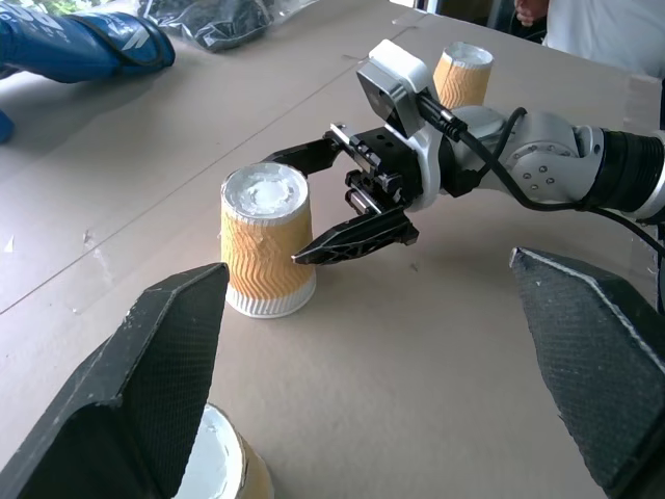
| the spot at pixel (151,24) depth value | 50.2 centimeters |
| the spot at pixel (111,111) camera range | 44.9 centimeters |
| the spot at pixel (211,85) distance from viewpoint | 49.3 centimeters |
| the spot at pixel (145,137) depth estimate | 41.8 centimeters |
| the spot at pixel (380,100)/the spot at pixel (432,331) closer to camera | the spot at pixel (380,100) |
